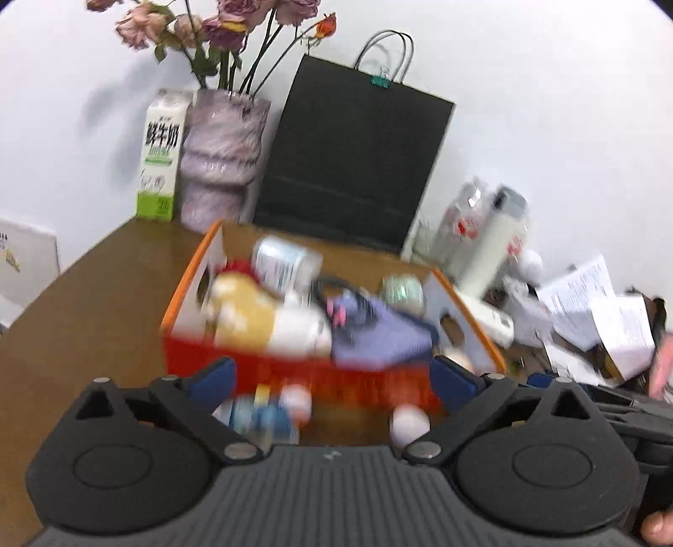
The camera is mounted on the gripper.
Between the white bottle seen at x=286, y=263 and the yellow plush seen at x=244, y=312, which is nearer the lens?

The yellow plush

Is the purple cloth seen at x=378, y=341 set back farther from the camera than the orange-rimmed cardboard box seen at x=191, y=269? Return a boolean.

True

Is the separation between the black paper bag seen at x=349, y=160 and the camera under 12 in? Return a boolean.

False

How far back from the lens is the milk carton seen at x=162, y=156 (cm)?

~43.4 cm

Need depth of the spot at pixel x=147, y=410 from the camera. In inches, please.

~3.1 in

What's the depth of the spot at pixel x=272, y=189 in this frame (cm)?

~46.8 cm

